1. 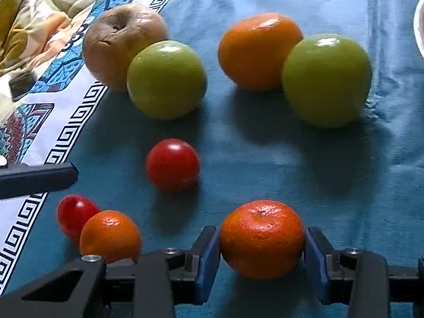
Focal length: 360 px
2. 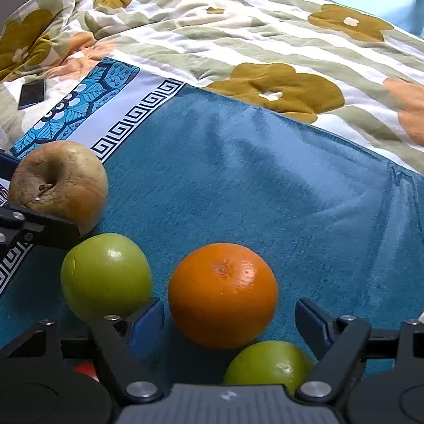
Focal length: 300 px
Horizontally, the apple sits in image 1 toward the right.
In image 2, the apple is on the left.
